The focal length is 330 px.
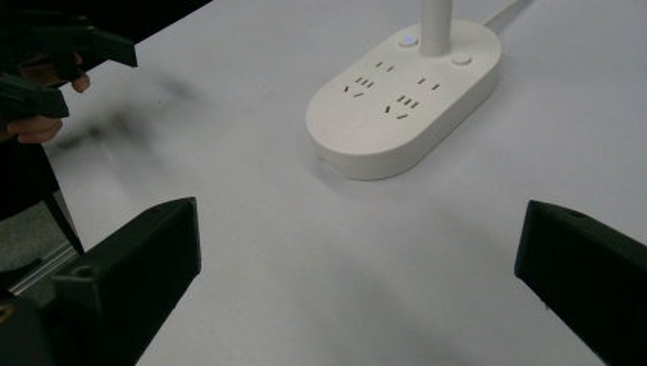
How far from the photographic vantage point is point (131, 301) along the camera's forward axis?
65 mm

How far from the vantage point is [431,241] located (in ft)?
0.683

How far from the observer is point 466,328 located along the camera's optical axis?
0.175 m

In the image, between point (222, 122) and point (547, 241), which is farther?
point (222, 122)

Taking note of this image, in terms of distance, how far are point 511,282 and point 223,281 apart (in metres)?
0.180

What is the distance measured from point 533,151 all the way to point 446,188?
65 millimetres

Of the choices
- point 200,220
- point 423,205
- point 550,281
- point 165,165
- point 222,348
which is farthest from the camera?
point 165,165

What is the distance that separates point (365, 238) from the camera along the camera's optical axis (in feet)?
0.724

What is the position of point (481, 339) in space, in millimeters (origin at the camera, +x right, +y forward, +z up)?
(82, 171, -81)

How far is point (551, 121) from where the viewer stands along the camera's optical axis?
0.239 meters

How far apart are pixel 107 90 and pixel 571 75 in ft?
1.686

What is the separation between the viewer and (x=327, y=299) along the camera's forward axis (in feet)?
0.667

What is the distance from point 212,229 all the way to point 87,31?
221 mm

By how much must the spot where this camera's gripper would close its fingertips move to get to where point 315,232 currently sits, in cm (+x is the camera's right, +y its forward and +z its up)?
(-1.4, 12.1, -2.8)

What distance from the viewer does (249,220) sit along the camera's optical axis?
0.254m

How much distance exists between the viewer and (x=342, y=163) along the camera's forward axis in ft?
0.786

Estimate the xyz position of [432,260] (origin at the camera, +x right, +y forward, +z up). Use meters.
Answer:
(0.067, 0.201, -0.047)

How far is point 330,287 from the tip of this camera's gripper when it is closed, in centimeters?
11.2

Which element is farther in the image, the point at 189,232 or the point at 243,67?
the point at 243,67

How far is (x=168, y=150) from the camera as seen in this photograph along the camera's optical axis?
0.330 metres

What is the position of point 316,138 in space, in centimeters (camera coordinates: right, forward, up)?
(-0.5, 24.4, 3.3)

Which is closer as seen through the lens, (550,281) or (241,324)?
(550,281)

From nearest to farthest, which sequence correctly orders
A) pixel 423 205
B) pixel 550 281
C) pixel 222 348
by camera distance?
pixel 550 281
pixel 222 348
pixel 423 205

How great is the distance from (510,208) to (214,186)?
0.738ft

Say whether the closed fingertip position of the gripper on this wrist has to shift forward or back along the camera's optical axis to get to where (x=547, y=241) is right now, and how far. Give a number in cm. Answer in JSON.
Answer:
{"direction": "back", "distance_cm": 3.1}

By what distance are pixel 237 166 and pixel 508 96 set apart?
232 mm

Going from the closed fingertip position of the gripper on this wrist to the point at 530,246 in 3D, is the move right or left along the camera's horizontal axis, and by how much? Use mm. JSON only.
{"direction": "right", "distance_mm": 46}
